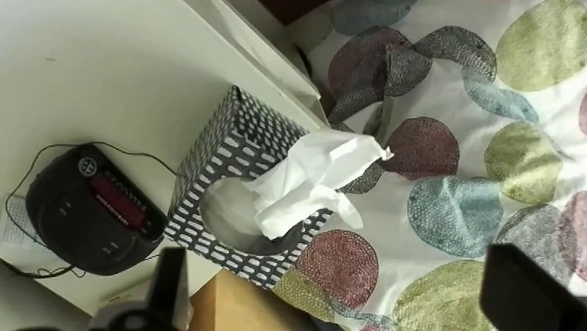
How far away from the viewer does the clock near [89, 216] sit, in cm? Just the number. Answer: 53
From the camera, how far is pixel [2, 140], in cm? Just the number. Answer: 54
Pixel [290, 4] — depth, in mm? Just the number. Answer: 1157
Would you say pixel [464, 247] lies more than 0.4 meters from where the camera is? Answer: Yep
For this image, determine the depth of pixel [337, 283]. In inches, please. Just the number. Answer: 28
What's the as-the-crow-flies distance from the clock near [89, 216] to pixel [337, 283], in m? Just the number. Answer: 0.33
